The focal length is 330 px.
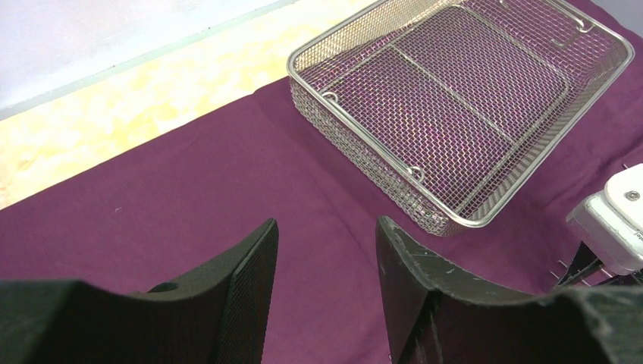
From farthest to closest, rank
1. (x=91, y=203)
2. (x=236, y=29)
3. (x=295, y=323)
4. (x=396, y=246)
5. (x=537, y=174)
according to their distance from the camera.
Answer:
(x=236, y=29) → (x=537, y=174) → (x=91, y=203) → (x=295, y=323) → (x=396, y=246)

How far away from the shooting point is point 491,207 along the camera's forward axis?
0.29 meters

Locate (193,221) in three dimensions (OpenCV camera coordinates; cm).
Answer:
(-13.1, 3.9, 32.3)

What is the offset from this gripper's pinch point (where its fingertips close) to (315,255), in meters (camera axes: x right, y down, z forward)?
(-0.012, 0.052, 0.169)

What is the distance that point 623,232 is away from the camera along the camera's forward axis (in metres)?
0.16

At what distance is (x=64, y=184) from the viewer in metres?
0.33

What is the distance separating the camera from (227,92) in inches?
15.44

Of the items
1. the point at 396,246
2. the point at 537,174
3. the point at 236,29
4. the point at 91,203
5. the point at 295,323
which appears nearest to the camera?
the point at 396,246

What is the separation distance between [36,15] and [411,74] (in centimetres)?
41.9

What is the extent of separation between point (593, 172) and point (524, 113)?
0.10 metres

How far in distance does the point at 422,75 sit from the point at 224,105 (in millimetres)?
254

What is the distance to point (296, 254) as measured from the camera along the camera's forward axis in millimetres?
317

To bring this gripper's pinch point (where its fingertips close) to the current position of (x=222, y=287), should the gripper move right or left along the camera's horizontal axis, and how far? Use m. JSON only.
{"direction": "left", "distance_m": 0.023}

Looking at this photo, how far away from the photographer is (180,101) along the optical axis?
0.38 meters

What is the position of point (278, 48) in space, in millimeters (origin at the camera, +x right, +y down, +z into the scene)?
(-63, -175, 428)

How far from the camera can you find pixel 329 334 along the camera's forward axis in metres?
0.29

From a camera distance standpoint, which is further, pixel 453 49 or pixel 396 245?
pixel 453 49

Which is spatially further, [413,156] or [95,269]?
[413,156]

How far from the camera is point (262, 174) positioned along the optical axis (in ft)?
1.15

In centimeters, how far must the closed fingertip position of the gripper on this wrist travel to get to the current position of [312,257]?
17.7

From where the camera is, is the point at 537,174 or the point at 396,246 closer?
the point at 396,246

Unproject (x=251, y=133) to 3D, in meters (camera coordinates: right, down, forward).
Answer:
(-0.085, -0.055, 0.370)

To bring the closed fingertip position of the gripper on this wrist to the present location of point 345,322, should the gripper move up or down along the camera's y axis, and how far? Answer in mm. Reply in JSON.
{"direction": "down", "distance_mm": 108}

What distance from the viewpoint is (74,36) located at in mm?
367

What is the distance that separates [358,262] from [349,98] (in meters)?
0.20

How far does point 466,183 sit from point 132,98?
1.298 ft

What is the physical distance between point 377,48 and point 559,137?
240mm
